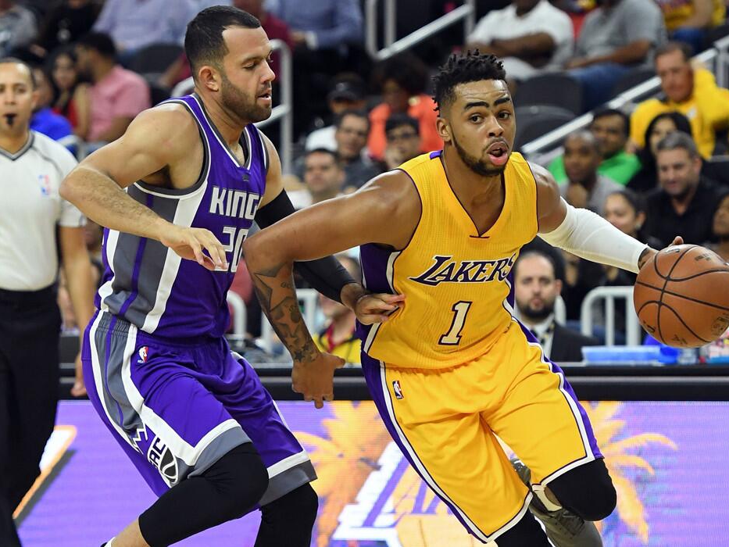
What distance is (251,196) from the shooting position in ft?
25.7

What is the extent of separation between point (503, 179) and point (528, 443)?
2.84 feet

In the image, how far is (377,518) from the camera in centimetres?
977

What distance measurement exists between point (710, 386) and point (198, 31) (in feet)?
8.76

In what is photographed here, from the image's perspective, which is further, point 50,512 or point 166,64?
point 166,64

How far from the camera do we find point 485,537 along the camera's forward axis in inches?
303

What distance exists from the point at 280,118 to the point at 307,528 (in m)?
12.9

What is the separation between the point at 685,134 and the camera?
15.2 m

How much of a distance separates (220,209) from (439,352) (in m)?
0.87

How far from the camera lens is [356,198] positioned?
7.54 meters

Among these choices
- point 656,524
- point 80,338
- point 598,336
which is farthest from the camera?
point 598,336

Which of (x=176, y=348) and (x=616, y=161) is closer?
(x=176, y=348)

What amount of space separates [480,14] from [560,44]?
3.35 meters

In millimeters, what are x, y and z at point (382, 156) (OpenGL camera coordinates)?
(128, 831, -18047)

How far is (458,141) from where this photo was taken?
7.66 meters

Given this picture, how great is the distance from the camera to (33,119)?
780 inches

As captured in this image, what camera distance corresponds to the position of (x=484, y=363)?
26.1 ft

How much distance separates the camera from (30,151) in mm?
10064

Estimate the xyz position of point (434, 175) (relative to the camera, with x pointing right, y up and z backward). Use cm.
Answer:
(21, 30, -774)

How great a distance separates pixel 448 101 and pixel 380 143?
10724mm

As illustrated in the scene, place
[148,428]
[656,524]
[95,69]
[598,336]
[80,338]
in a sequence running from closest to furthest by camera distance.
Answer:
[148,428]
[656,524]
[80,338]
[598,336]
[95,69]

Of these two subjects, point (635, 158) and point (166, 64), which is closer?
point (635, 158)

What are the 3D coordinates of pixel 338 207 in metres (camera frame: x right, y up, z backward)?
(-0.08, 0.20, -7.51)
